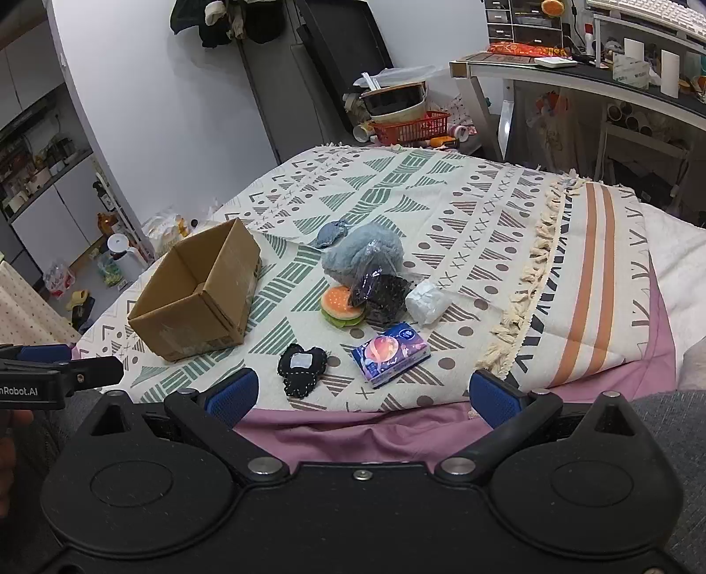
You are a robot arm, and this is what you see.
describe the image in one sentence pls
A gripper's view of a bed with a patterned cover, holding an open box and a small pile of soft toys and packages, with a cluttered desk and a kitchen area behind.
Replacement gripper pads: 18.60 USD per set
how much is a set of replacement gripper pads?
18.60 USD
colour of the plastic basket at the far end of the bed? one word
Red
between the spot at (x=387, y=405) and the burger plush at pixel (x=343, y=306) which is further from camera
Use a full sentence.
Looking at the spot at (x=387, y=405) and the burger plush at pixel (x=343, y=306), the one further back is the burger plush at pixel (x=343, y=306).
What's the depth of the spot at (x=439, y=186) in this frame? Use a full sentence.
Measured from the camera, the spot at (x=439, y=186) is 56.1 cm away.
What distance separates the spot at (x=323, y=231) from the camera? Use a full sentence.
The scene depth at the spot at (x=323, y=231) is 52.5 cm.
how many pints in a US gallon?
8 pints
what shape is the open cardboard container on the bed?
It's a rectangular box shape with an open top.
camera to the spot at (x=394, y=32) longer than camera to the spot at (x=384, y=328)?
Yes
